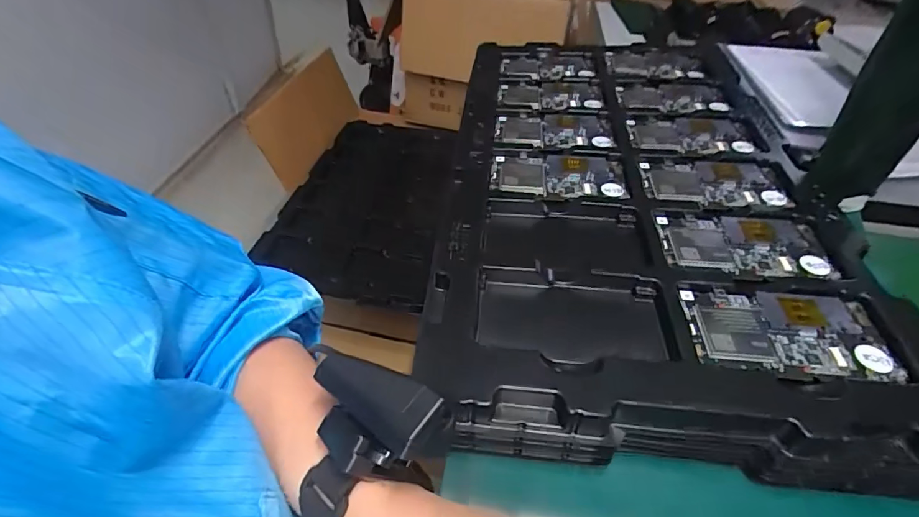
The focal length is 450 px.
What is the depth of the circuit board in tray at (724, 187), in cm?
42.6
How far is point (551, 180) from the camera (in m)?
0.430
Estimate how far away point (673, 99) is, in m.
0.540
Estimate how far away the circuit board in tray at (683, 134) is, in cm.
48.4
